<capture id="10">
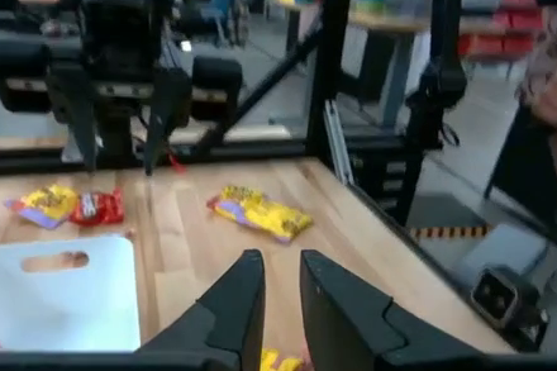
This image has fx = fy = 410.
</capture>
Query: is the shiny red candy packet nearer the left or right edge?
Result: left
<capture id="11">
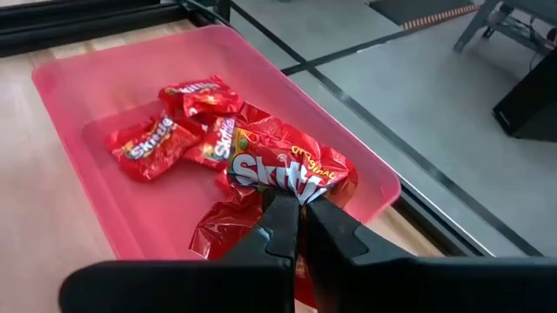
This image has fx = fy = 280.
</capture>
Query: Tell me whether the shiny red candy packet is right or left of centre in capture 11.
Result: left
